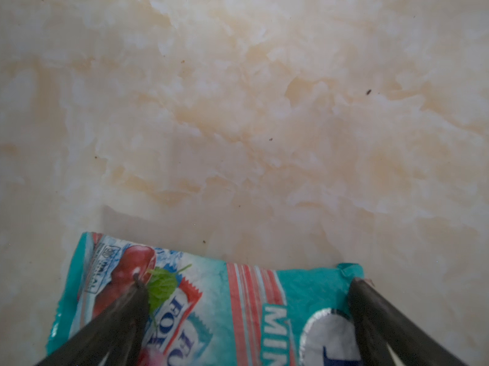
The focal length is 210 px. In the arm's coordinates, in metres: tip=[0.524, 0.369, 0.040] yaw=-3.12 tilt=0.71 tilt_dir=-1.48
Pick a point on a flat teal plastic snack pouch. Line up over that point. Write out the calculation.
Flat teal plastic snack pouch: at (216, 310)
Where the gripper would land: (244, 290)
Offset right in the picture: about -0.011 m
Offset up in the picture: about -0.005 m
Picture right, in the arm's axes = (cos(yaw), sin(yaw)) = (cos(-3.12), sin(-3.12)) = (-1.000, -0.022)
Picture up, in the arm's axes = (-sin(yaw), cos(yaw)) = (0.022, -1.000)
Move = offset right * picture right + offset up * picture up = -0.011 * (-1.000, -0.022) + (-0.005) * (0.022, -1.000) = (0.011, 0.005) m
Target = tip + move = (0.524, 0.369) + (0.011, 0.005) = (0.535, 0.374) m
Distance to move = sqrt(0.011^2 + 0.005^2) = 0.012 m
Lined up already (within 0.02 m)? 0.012 < 0.02, so yes
